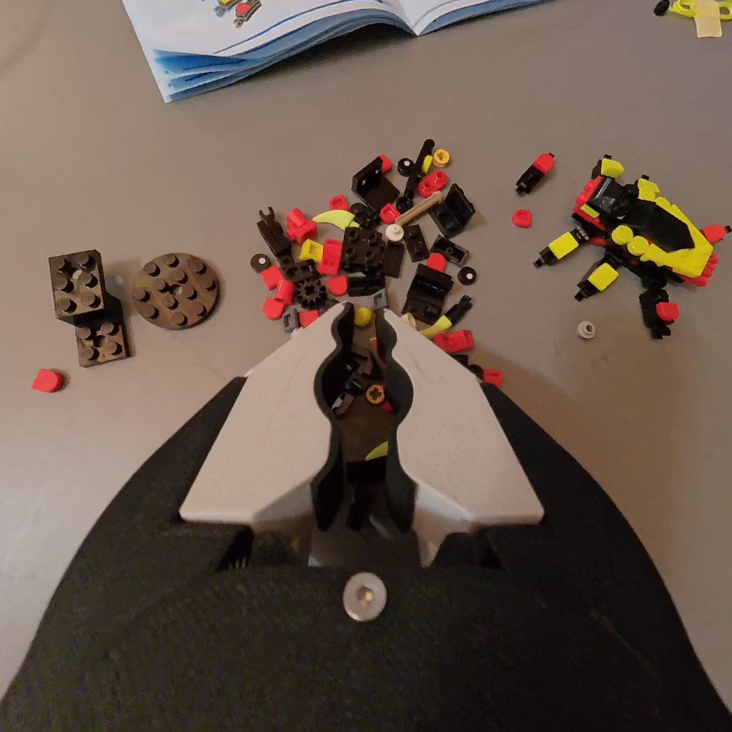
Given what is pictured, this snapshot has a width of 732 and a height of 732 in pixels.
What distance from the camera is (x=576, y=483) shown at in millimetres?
71

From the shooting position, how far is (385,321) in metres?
0.124

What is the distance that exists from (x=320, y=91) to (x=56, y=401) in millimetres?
176

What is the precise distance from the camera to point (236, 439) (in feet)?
0.261

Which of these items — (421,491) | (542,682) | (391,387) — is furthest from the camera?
(391,387)

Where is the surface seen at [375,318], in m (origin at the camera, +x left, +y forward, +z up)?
(-0.004, 0.153, 0.020)

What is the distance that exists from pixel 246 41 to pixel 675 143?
0.724 ft

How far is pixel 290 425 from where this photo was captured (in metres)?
0.083

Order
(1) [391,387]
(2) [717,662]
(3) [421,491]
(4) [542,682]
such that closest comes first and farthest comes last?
1. (4) [542,682]
2. (3) [421,491]
3. (1) [391,387]
4. (2) [717,662]

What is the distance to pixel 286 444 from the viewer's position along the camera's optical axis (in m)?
0.079

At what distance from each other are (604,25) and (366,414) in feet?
0.840

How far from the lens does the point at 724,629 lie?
0.480ft

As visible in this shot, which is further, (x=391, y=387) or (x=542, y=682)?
(x=391, y=387)

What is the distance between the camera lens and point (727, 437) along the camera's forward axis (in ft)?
0.527

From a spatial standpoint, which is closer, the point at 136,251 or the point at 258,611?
the point at 258,611

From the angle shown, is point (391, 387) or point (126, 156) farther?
point (126, 156)

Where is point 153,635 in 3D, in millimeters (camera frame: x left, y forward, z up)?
(27, 48, -34)

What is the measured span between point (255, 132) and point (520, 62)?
0.478 feet

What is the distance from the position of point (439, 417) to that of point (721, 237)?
0.178m

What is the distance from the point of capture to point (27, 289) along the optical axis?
0.143 m

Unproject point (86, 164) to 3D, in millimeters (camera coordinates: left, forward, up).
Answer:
(120, 153, 86)

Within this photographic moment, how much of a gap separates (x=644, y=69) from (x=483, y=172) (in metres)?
0.121

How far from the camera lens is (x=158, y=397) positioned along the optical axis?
141mm
